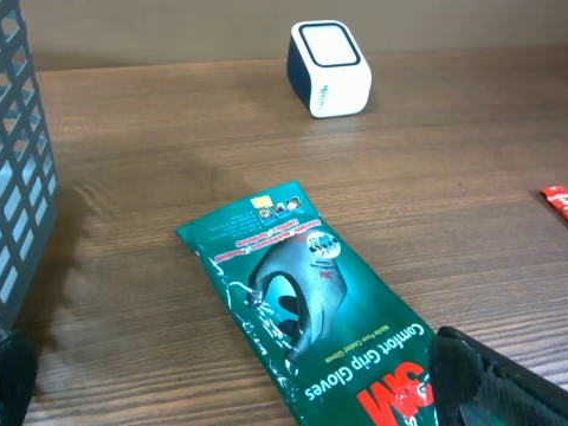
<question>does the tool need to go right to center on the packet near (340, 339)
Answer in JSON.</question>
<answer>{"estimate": true}</answer>
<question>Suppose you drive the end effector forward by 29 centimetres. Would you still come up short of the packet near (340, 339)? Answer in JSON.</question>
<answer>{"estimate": false}</answer>
